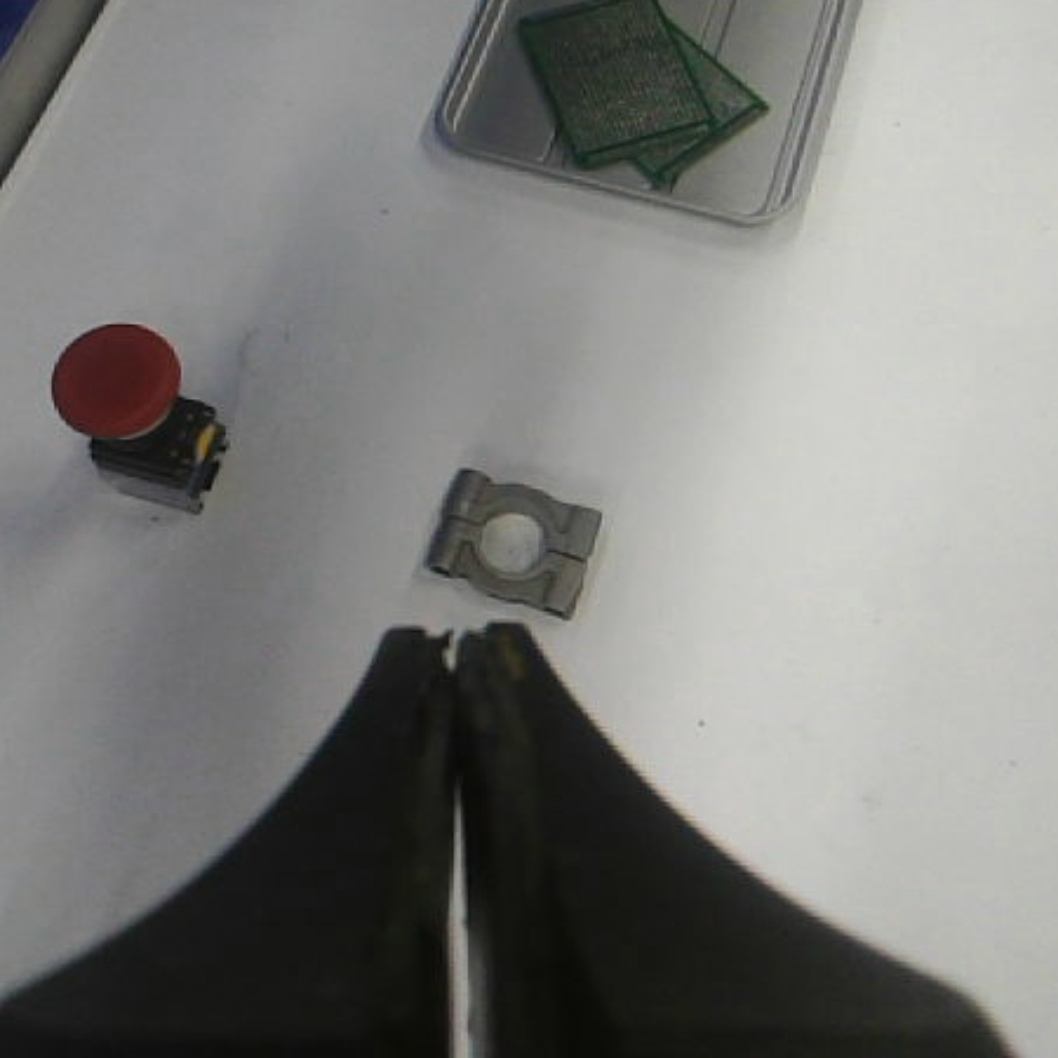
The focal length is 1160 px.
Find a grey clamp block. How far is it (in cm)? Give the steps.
Location: (546, 581)
Edges: (441, 519), (584, 565)
Apparent size = √((584 - 441)² + (565 - 519)²) = 150 px
Real size ≈ 5.1 cm
Distance from the camera = focal length × real size / apparent size = 1160 × 5.1 / 150 = 39.4 cm
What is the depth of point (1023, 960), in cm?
35.2
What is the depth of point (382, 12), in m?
0.491
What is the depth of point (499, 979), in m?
0.069
